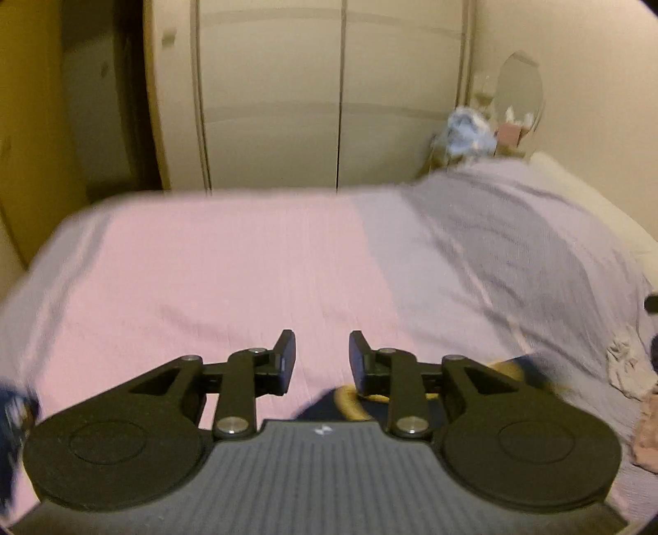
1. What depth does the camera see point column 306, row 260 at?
~0.819 meters
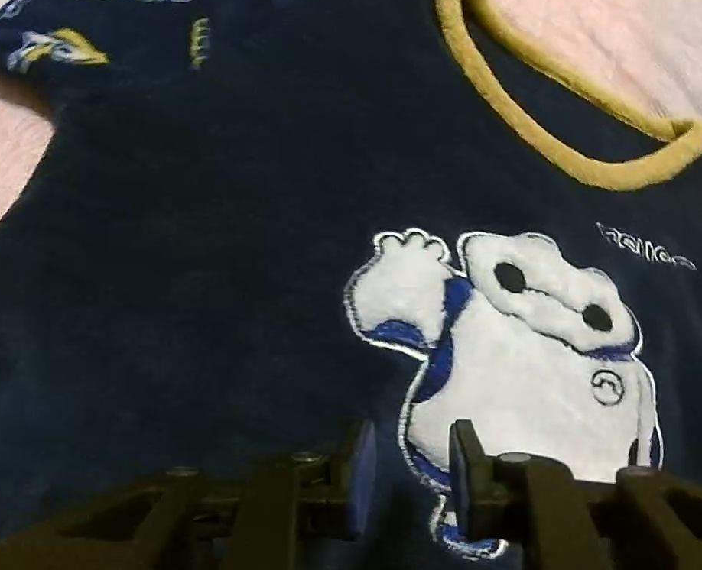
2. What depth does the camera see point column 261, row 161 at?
~0.237 meters
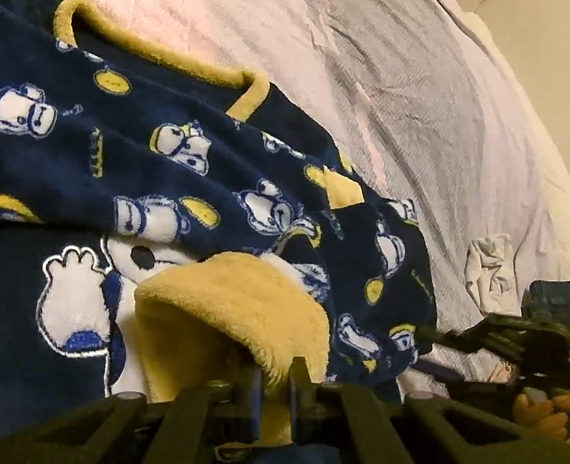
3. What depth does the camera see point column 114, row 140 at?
~0.253 meters
